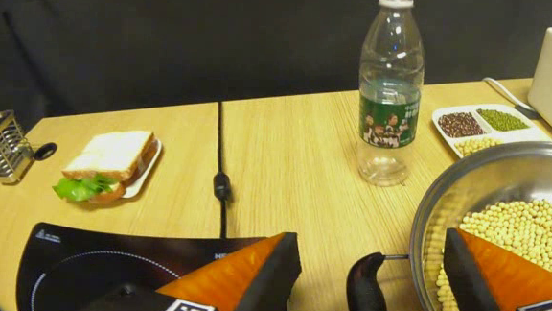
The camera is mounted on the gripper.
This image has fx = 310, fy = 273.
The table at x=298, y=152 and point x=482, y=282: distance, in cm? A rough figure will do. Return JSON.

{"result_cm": 30}

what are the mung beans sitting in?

The mung beans are in a white divided tray, next to some reddish-brown beans.

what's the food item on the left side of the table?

It's a sandwich with some green lettuce sticking out.

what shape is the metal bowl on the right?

The metal bowl is round.

